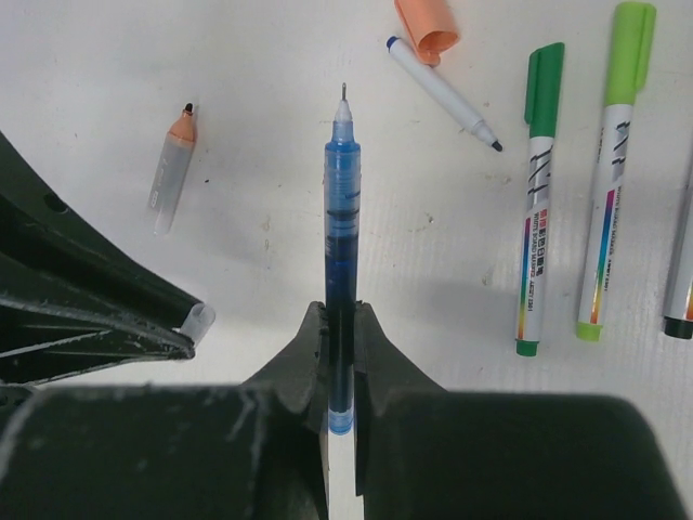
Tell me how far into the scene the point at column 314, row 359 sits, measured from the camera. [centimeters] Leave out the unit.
9.3
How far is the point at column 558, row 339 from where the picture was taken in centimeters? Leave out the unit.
19.2
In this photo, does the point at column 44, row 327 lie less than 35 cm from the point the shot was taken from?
yes
